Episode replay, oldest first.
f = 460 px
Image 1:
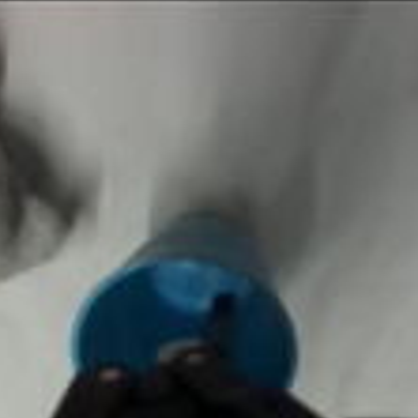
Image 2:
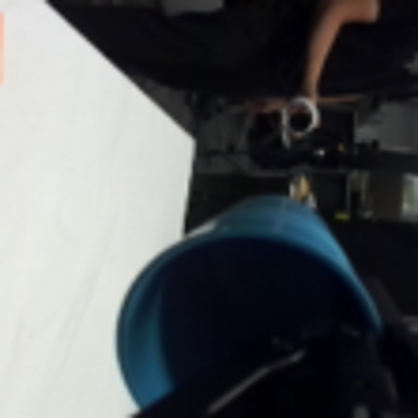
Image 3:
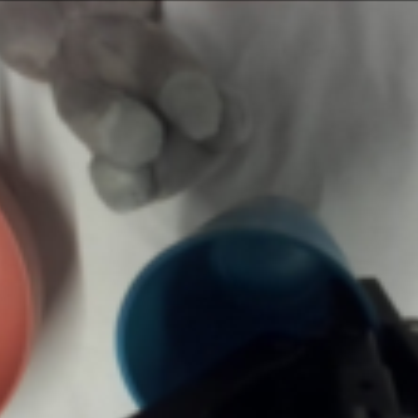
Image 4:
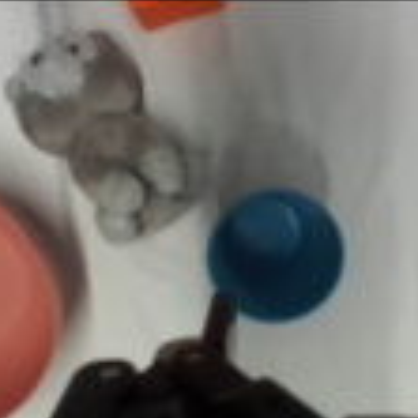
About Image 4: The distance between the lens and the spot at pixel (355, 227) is 0.327 m.
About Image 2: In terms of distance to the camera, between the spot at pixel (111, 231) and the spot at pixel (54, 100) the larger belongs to the spot at pixel (111, 231).
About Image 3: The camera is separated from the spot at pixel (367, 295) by 0.124 m.
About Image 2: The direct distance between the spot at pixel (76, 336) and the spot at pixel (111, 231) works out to 0.134 m.
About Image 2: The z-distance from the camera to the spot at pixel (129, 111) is 0.637 m.
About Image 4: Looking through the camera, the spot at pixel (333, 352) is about 0.340 m away.
